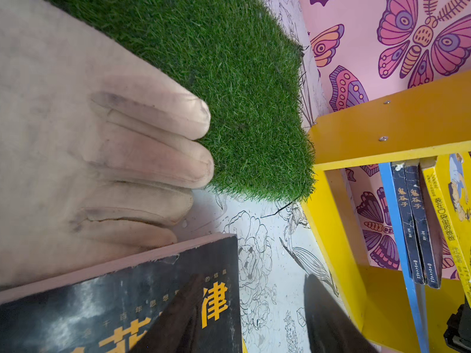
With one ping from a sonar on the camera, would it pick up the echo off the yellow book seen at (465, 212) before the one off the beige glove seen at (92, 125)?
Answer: no
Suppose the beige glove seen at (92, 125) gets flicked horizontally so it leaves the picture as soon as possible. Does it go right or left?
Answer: left
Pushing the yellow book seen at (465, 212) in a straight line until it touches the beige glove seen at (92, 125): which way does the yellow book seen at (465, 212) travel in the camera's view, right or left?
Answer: left
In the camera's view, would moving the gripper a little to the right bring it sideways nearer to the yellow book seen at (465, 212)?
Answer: yes
